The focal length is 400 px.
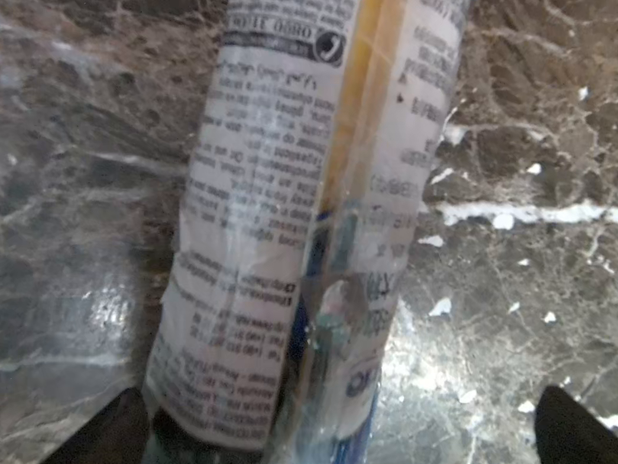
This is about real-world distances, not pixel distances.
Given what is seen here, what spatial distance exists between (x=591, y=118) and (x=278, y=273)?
0.125 meters

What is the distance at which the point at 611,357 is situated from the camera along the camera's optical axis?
0.157 metres

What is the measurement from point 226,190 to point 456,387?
110mm

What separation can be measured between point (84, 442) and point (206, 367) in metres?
0.025

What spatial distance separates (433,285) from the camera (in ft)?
0.453

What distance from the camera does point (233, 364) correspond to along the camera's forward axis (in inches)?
3.77

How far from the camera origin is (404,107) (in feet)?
0.288

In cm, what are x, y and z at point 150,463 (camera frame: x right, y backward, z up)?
(-3.9, -10.9, -5.3)

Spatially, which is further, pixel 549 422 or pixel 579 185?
pixel 579 185

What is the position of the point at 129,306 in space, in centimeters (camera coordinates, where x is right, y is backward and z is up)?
(-5.3, -12.6, -2.0)

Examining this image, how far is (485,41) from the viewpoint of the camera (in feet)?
0.398

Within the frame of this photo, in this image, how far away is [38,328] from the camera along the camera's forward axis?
0.405 feet

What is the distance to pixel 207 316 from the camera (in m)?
0.096

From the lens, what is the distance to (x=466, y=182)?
0.431ft

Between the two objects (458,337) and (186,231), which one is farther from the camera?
(458,337)

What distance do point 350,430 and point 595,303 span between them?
11.1 centimetres

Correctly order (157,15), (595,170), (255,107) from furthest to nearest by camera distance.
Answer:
(595,170), (157,15), (255,107)

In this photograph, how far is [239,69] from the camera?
0.088 meters

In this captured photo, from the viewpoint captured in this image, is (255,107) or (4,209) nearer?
(255,107)

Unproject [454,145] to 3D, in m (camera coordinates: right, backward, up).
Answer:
(0.049, -0.128, 0.028)

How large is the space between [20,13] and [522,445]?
212mm

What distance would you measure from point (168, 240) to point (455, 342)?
0.102 meters

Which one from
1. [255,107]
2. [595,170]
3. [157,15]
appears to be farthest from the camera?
[595,170]
